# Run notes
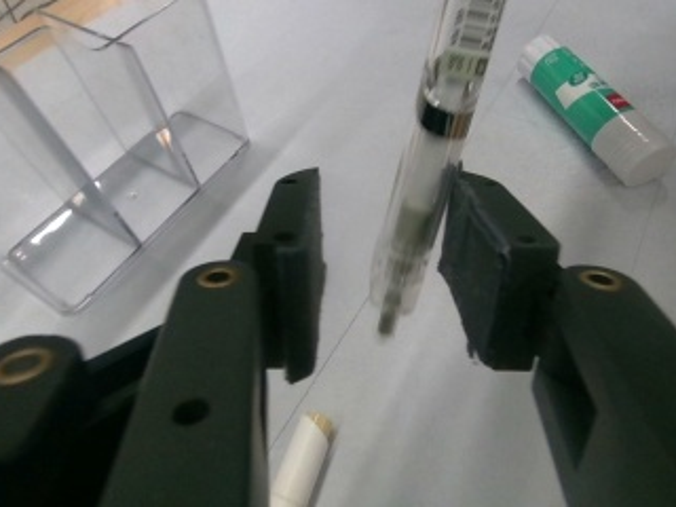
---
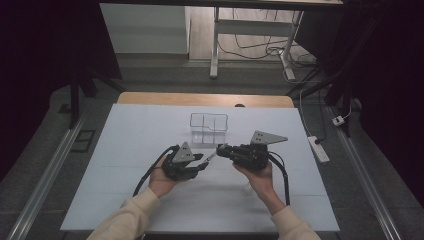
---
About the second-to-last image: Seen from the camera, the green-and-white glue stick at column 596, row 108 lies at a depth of 0.217 m.
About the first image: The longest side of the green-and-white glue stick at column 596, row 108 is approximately 0.099 m.
